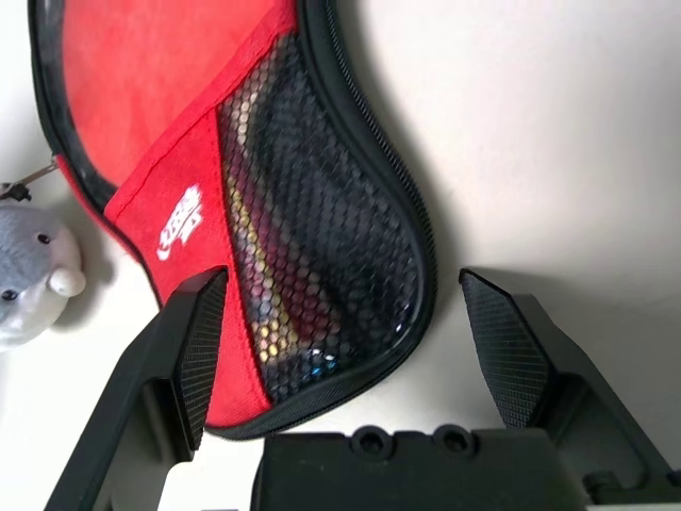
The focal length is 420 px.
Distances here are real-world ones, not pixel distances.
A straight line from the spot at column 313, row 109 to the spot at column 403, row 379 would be 0.10 metres long.
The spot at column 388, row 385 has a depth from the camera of 0.15 metres.
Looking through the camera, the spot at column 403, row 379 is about 0.14 metres away.
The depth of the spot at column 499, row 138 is 0.12 metres.
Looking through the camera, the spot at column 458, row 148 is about 0.13 metres away.
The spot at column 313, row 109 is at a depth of 0.14 metres.
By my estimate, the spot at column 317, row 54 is 0.14 metres from the camera.
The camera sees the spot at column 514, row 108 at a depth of 0.12 metres.
